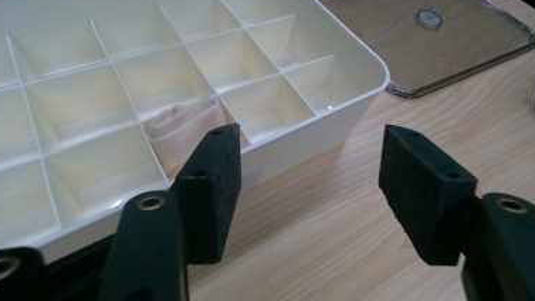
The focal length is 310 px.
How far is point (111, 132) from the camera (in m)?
0.199
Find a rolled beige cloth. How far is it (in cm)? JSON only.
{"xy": [183, 131], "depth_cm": 19.8}
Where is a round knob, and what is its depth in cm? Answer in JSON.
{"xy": [429, 19], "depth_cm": 42.1}
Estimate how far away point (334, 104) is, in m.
0.303
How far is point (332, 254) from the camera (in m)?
0.224
